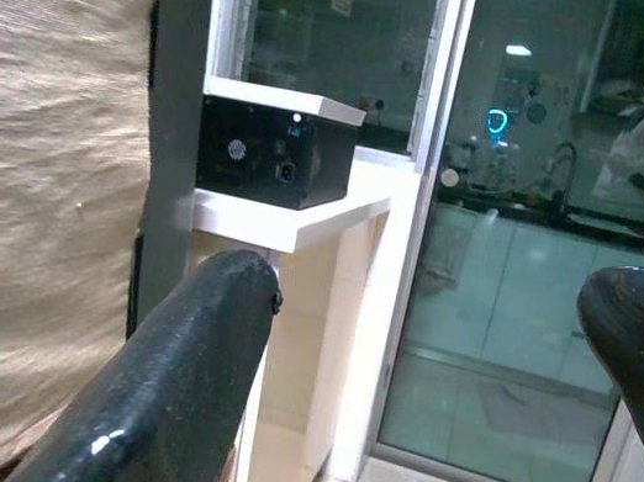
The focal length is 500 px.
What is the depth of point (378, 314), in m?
1.076
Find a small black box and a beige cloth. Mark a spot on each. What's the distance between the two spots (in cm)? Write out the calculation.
Small black box: at (269, 154), depth ~ 69.8 cm
Beige cloth: at (75, 9), depth ~ 31.8 cm
Gap in the image plane ~ 4.1 cm
Depth gap = 69.8 - 31.8 = 38.0 cm
Distance = sqrt(gap in the image plane**2 + depth gap**2) = sqrt(4.1**2 + 38.0**2) = 38.2 cm
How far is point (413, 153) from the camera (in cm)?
102.3
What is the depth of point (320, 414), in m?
0.977
